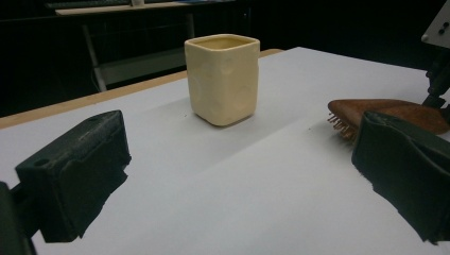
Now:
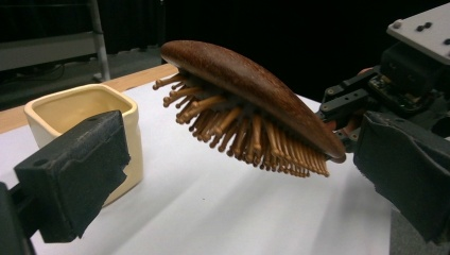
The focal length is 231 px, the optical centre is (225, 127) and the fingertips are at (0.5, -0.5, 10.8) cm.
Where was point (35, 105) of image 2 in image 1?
[194, 42]
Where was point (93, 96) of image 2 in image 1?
[226, 40]
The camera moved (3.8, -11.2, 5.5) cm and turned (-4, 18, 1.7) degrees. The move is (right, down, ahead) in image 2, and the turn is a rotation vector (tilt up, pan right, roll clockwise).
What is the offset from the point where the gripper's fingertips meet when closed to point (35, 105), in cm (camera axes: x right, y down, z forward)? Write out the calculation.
Same point in image 1: (194, 42)
Lens distortion: small
Without the rotation = (194, 42) rotated by (4, -18, -1.7) degrees = (108, 15)
Shift in y = 15 - 105 = -90 px
Pixels from centre = 15 - 127 = -112 px
Depth = (focal length * move down - pixels from centre * move ahead) / shift = (231 * (-11.2) - (-112) * 5.5) / (-90) = (-2587.2 - (-616)) / (-90) = -1971.2 / (-90) = 21.9 cm
Right of the camera ~ -18.2 cm
Down from the camera ~ -2.1 cm
From the fingertips = (right, down, depth) - fingertips = (-18.2, -2.1, 21.9) - (0.5, -0.5, 10.8) = (-18.7, -1.6, 11.1) cm
Between the fingers? no
